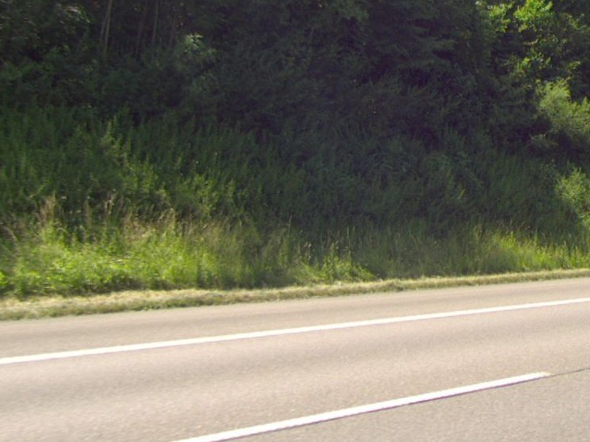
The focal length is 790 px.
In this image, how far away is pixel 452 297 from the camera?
14.2 meters

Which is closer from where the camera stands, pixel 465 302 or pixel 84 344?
pixel 84 344

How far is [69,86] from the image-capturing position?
21.3 meters

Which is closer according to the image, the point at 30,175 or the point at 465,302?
the point at 465,302

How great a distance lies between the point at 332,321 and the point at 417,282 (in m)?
5.45

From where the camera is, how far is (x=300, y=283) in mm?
17091

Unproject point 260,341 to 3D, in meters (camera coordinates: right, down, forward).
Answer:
(-0.38, 1.37, 9.62)

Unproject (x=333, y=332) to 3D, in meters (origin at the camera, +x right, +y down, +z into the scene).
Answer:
(0.51, 1.36, 10.11)

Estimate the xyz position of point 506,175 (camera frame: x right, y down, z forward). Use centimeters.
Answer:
(702, -144, 2552)

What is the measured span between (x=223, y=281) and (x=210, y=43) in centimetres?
1002

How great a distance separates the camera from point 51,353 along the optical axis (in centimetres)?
888

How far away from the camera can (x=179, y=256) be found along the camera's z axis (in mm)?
16350

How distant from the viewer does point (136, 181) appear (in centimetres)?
1895

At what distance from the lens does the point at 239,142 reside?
21.5m

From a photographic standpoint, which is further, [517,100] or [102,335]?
[517,100]

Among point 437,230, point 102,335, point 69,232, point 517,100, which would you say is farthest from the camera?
point 517,100

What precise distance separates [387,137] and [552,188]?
252 inches

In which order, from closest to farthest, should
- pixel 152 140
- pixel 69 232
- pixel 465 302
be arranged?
pixel 465 302, pixel 69 232, pixel 152 140

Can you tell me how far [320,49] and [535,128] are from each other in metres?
10.7

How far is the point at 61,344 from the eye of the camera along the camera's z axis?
952 centimetres

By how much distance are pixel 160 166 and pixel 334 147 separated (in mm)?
5750

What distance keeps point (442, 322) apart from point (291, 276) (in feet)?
22.5

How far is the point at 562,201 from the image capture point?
26249mm
